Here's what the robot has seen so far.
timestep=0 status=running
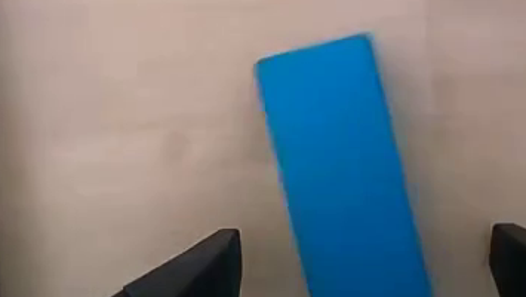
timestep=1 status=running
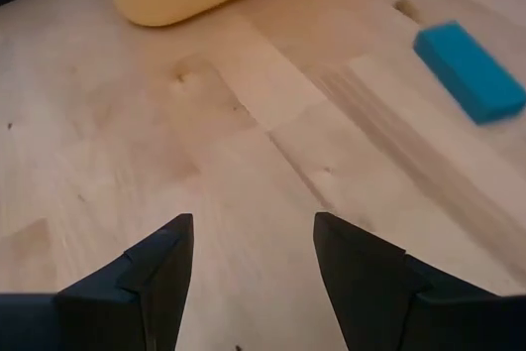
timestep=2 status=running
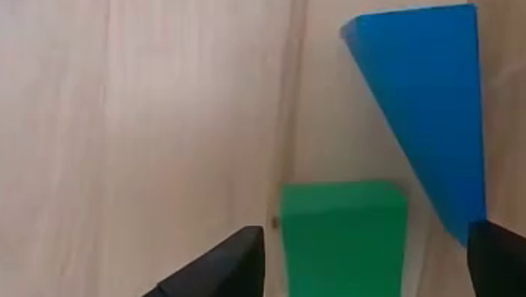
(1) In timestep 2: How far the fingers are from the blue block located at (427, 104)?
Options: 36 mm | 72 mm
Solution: 36 mm
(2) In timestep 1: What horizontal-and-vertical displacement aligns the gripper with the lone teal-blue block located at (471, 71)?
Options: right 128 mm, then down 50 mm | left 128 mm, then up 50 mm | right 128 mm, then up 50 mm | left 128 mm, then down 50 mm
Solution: right 128 mm, then up 50 mm
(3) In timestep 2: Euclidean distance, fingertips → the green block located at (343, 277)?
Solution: 18 mm.
